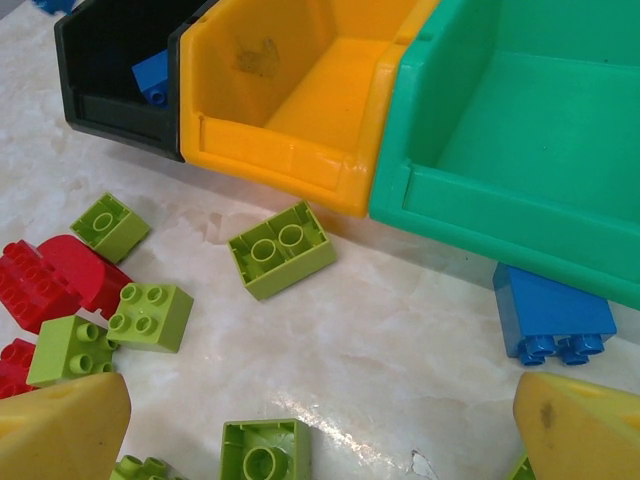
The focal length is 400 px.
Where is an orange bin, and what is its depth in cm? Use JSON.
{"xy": [287, 80], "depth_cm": 27.4}
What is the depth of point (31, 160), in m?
0.330
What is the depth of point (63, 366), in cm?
18.3
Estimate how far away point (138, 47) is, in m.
0.302
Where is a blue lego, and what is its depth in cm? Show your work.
Position in the image: (550, 319)
Edge pixels: (533, 365), (562, 284)
Size in pixels = √((562 − 533)² + (365 − 284)²) = 86 px
Real size ≈ 3.4 cm
Depth = focal length × real size / size in pixels = 400 × 3.4 / 86 = 15.8 cm
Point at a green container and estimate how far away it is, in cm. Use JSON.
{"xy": [510, 162], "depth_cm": 21.3}
